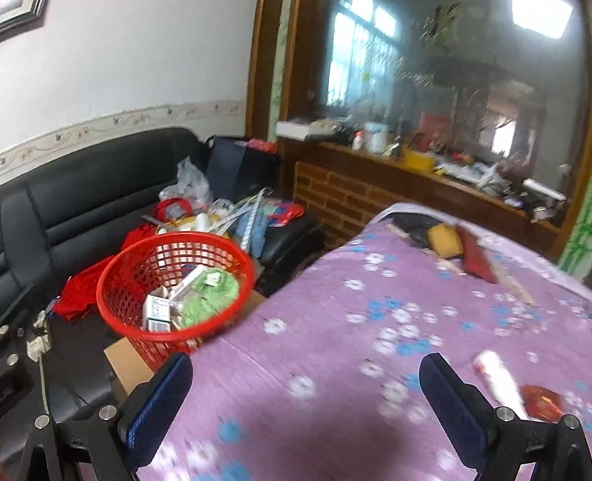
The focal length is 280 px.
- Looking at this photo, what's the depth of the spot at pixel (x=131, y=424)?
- 54 mm
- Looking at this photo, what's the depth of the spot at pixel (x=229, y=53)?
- 1305 mm
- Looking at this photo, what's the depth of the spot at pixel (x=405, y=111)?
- 959 mm
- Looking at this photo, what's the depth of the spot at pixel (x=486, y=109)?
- 736 mm
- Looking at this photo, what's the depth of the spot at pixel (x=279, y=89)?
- 1315 mm
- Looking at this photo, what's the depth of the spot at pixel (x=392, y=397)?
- 226 mm
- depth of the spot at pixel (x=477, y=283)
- 417 mm
